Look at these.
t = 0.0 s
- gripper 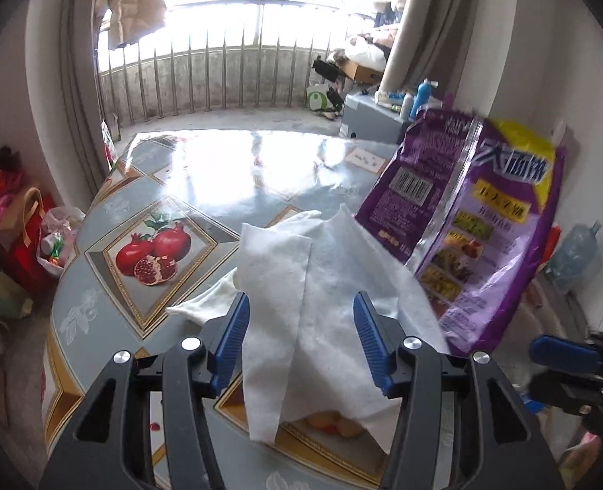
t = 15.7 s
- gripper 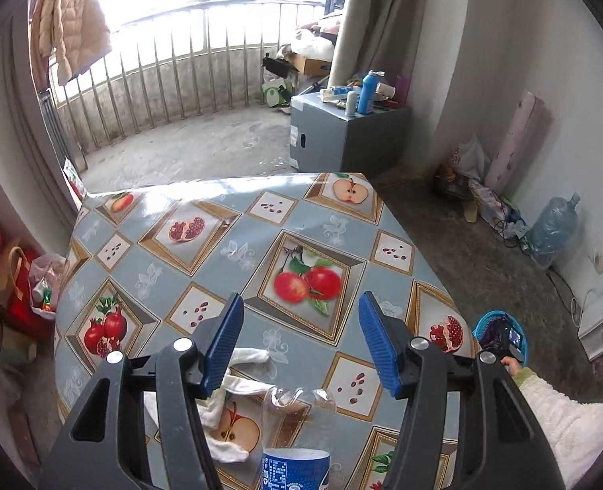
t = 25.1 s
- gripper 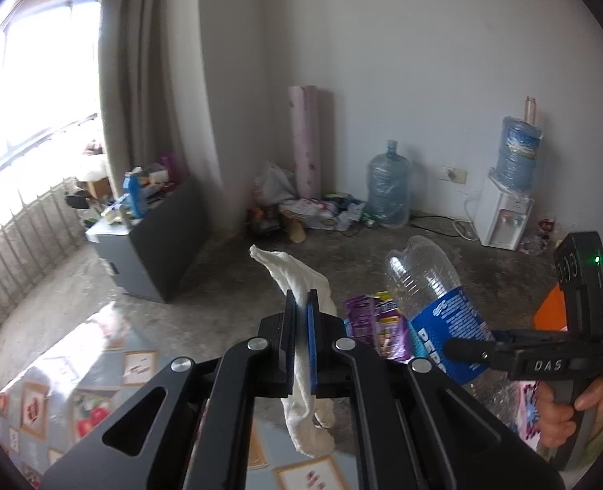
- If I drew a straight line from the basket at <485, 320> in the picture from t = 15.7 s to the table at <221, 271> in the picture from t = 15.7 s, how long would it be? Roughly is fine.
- about 29 inches
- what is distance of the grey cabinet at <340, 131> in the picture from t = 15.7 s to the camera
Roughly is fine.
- about 35 inches
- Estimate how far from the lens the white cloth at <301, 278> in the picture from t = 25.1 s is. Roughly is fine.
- about 5 inches
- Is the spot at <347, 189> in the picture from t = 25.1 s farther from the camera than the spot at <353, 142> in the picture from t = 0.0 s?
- yes
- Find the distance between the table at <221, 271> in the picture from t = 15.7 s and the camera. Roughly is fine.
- about 13 inches
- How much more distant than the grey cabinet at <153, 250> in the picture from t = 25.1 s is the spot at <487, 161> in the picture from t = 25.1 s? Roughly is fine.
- about 7 inches
